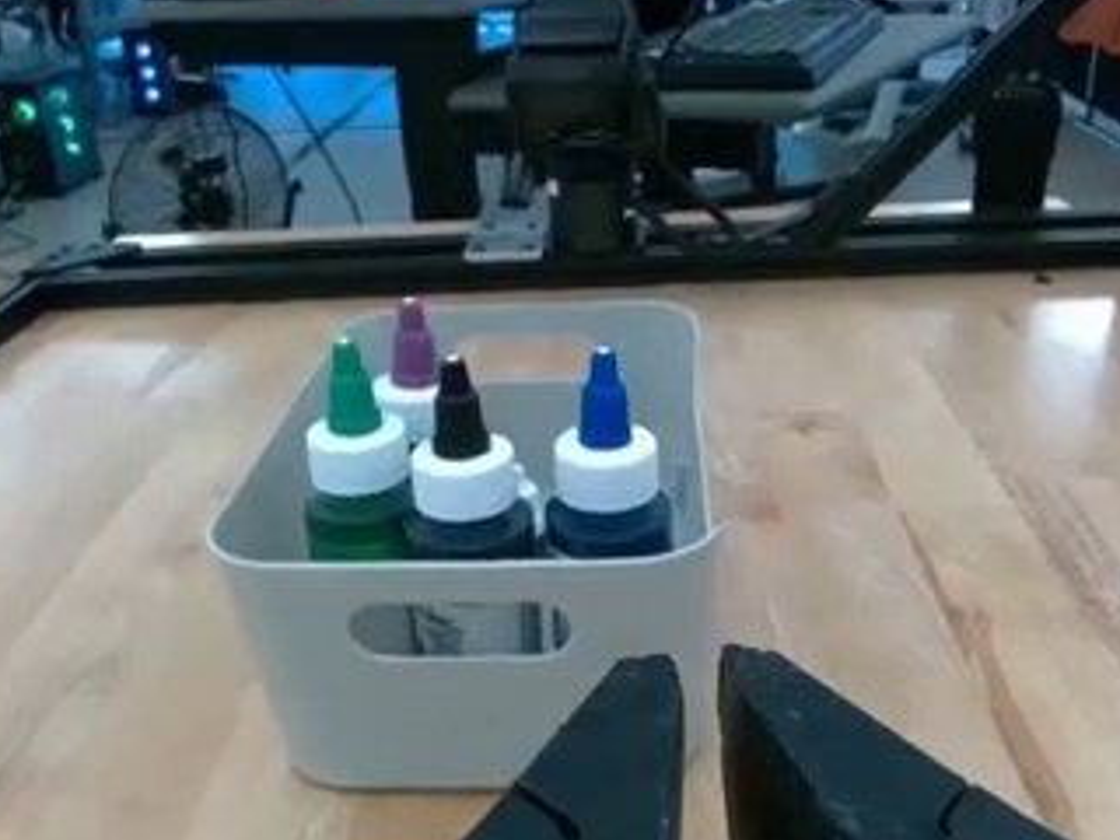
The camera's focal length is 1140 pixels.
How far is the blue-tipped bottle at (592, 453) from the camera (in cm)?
29.1
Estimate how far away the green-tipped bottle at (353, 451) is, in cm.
30.2
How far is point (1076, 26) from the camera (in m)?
0.751
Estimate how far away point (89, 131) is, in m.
4.505
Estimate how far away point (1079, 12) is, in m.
0.738
